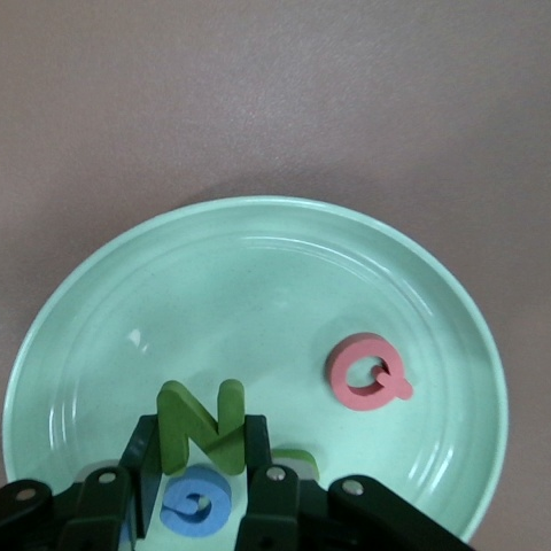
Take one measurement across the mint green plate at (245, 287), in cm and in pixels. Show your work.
Actual size ≈ 17.8 cm
Edges: (31, 327), (504, 383)
Size in the image = √((504 − 31)² + (383 − 327)²) = 476 px
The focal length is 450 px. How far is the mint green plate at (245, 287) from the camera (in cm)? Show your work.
Distance from the camera = focal length × actual size / size in the image = 450 × 17.8 / 476 = 16.8 cm
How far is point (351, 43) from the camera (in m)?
0.17
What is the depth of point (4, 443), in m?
0.17
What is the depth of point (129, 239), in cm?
15.3
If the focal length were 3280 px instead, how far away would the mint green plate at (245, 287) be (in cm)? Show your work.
Distance from the camera = focal length × actual size / size in the image = 3280 × 17.8 / 476 = 122.7 cm
